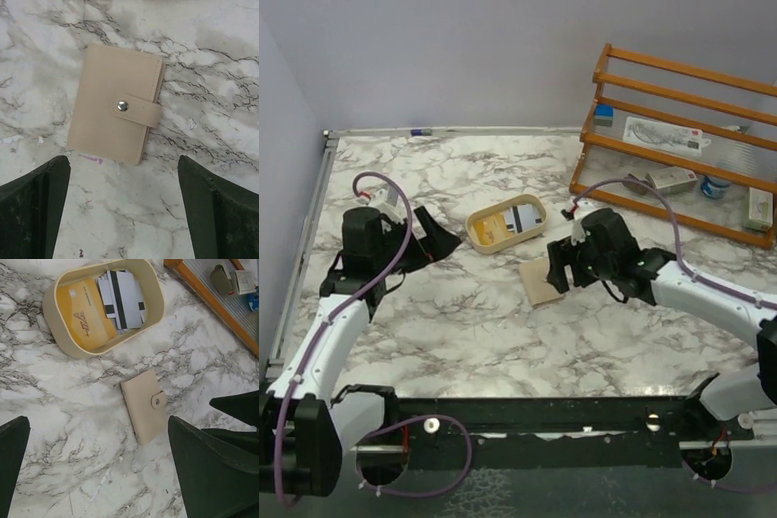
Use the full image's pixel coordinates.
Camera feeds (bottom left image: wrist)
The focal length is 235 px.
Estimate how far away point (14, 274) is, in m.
0.265
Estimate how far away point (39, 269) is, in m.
0.284
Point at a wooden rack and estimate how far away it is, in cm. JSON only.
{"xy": [223, 313], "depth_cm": 52.7}
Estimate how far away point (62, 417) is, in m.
0.296
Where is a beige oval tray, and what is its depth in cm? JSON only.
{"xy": [56, 313], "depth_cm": 25.4}
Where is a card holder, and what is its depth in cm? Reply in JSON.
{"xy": [143, 404], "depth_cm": 37.7}
